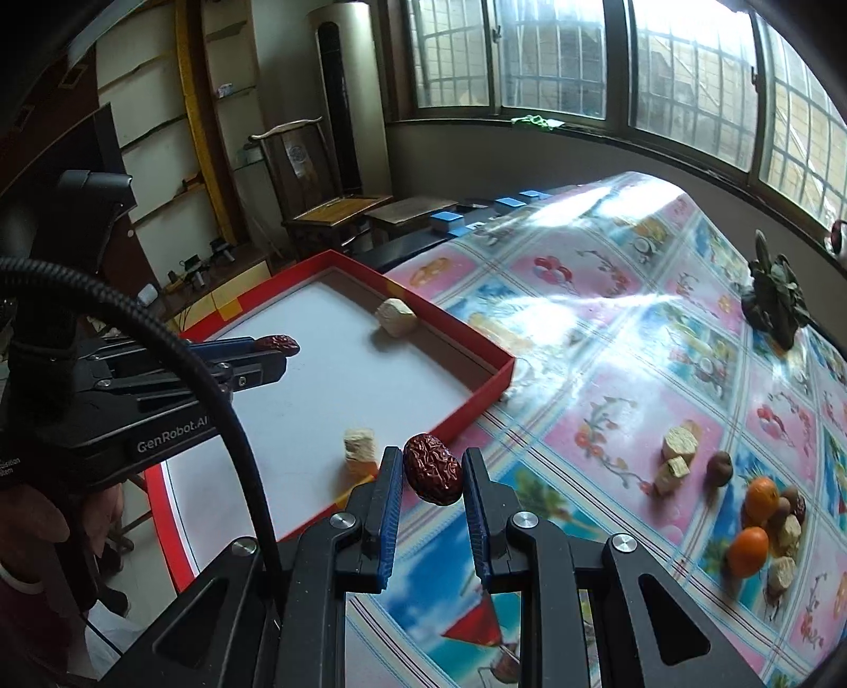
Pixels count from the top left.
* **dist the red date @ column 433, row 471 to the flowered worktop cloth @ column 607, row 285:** 322 mm.
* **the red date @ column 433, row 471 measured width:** 19 mm.
